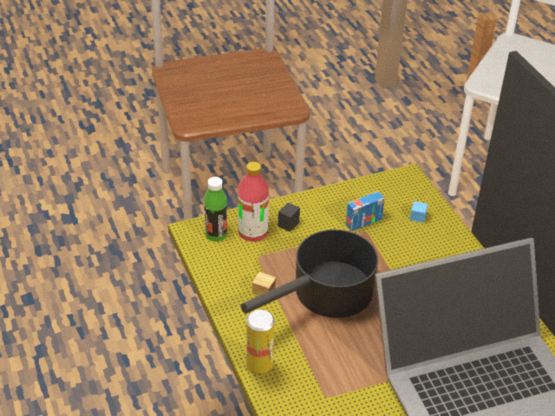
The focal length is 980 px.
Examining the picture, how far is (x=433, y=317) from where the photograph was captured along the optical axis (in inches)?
75.23

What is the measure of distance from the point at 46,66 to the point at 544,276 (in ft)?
8.003

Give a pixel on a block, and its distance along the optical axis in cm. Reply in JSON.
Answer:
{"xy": [263, 283], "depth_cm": 205.6}

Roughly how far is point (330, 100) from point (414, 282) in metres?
2.134

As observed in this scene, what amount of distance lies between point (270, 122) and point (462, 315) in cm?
128.4

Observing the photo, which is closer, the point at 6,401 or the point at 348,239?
the point at 348,239

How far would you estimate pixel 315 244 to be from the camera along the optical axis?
2103mm

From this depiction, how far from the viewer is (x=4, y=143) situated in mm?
3683

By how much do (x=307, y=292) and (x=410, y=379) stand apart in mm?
277

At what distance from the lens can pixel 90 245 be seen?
10.773ft

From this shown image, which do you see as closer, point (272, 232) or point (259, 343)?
point (259, 343)

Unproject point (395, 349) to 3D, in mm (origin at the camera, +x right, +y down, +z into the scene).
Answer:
(229, 274, 1901)

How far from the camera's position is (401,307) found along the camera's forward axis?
1.886 meters

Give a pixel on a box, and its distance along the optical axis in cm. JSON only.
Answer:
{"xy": [364, 211], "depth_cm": 220.9}

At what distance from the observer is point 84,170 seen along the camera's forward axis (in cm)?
357.7

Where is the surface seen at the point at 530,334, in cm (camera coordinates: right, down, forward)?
(51.0, 25.5, 198.6)

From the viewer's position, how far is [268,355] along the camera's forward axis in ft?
6.187

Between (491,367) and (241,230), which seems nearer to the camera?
(491,367)

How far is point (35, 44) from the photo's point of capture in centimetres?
419.5
